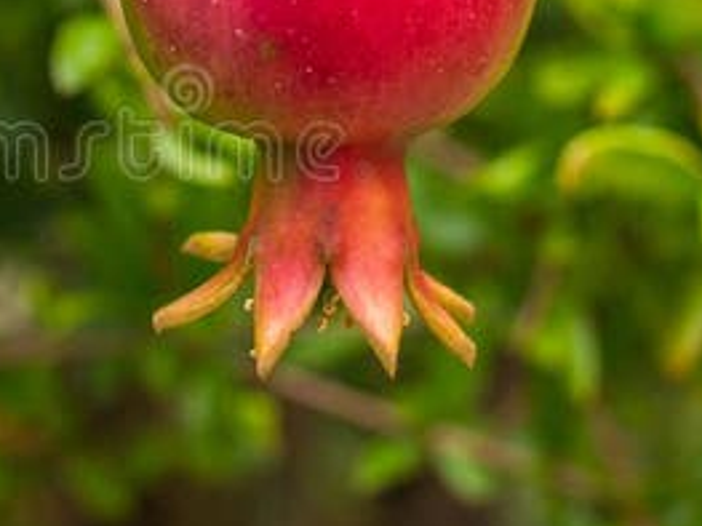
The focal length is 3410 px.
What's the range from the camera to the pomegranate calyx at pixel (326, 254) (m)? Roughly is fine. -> 0.50 m
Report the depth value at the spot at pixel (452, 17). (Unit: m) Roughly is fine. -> 0.48 m
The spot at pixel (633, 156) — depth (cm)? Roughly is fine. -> 68 cm
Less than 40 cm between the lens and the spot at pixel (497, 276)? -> no
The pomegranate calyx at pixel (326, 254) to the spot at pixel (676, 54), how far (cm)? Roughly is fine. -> 24 cm
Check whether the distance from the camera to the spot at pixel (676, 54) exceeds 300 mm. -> yes
